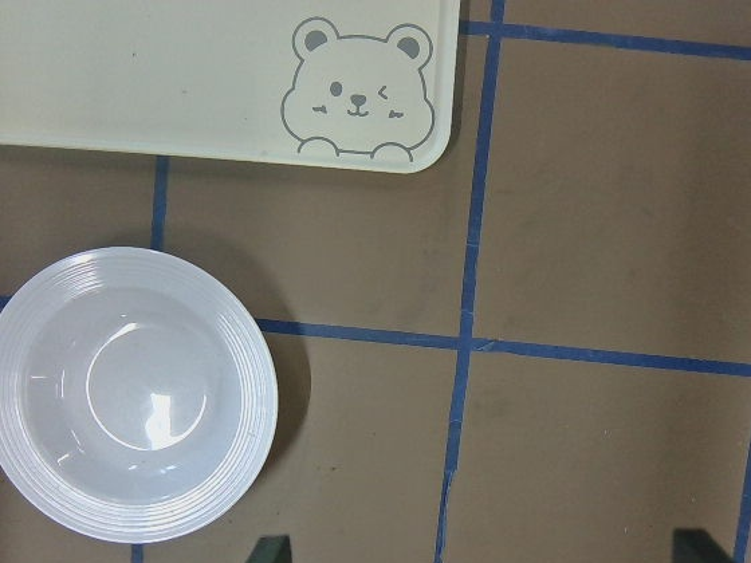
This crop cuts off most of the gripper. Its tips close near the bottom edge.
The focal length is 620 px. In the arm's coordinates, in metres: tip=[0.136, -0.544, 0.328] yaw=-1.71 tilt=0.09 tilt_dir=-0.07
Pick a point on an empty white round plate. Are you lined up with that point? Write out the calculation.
Empty white round plate: pixel (132, 393)
Going straight down, the gripper lands at: (452, 387)
Offset right in the image ~ -0.251 m
Offset up in the image ~ 0.000 m
Image right, in the arm's axes = (cos(yaw), sin(yaw)) = (cos(-1.71), sin(-1.71)) = (-0.139, -0.990)
Image up, in the arm's axes = (-sin(yaw), cos(yaw)) = (0.990, -0.139)
Move = offset right * image right + offset up * image up = -0.251 * (-0.139, -0.990) + 0.000 * (0.990, -0.139) = (0.035, 0.248) m
New position = tip + move = (0.136, -0.544) + (0.035, 0.248) = (0.171, -0.296) m
Distance to move = sqrt(0.035**2 + 0.248**2) = 0.250 m
Lined up (within 0.02 m)? 0.250 >= 0.02, so no
